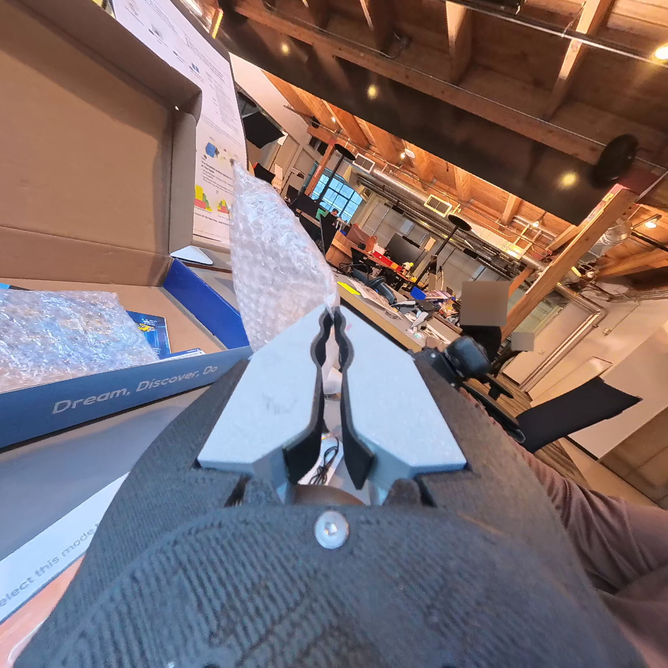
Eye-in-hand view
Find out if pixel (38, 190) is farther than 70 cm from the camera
No.
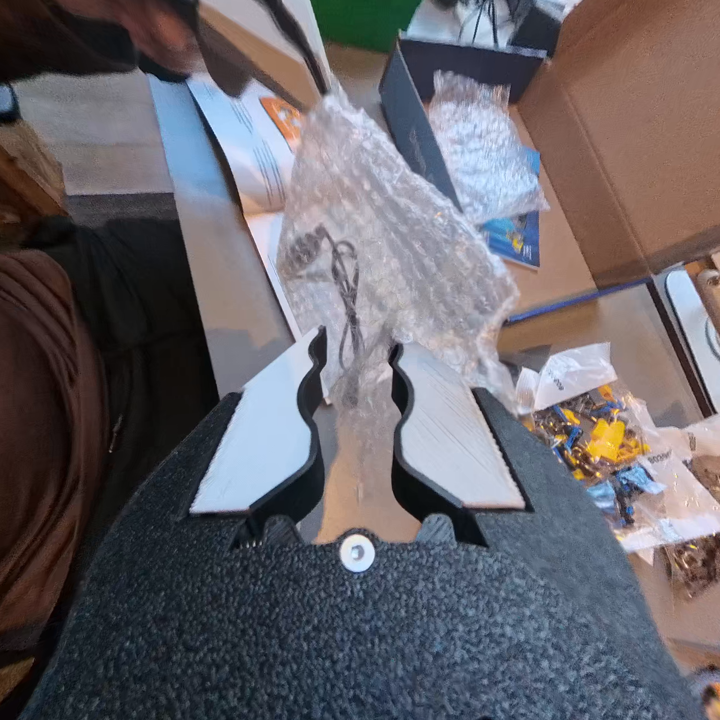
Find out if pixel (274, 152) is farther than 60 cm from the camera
No.
